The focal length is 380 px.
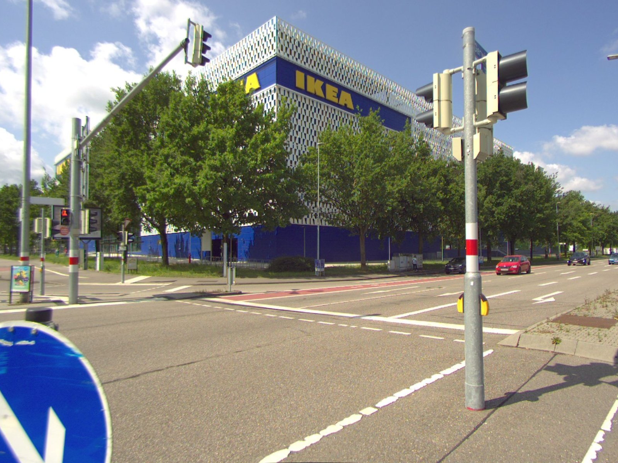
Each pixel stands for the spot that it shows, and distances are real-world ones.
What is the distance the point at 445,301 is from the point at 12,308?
12.3m

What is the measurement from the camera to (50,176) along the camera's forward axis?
63.1 m

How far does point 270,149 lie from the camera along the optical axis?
91.0 feet

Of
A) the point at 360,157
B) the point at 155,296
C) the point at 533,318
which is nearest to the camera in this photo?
the point at 533,318

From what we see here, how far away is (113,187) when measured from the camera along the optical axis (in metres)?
33.2

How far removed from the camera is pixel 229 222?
28.9 m

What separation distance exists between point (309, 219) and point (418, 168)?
16.9 m

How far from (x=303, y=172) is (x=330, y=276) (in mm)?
8641

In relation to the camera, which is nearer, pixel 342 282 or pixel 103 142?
pixel 342 282

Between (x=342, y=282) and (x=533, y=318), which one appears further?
(x=342, y=282)

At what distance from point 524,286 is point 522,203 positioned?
41.3 metres

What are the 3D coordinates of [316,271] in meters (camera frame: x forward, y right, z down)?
(29.74, 0.61, 3.02)

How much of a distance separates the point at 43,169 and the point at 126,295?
159 ft

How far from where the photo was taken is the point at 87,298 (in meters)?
13.4

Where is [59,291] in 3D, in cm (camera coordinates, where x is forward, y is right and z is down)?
(1518, -986, 231)

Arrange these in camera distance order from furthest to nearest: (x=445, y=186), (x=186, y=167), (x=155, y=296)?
(x=445, y=186) > (x=186, y=167) > (x=155, y=296)

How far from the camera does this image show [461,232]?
146 inches

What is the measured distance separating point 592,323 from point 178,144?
2783cm

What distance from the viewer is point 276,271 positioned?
94.1ft

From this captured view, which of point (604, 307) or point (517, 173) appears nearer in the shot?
point (604, 307)

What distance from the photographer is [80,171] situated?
1335 centimetres

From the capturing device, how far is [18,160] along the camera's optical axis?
13.4 metres

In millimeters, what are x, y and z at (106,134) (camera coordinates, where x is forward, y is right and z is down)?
(44554, -23501, -10745)
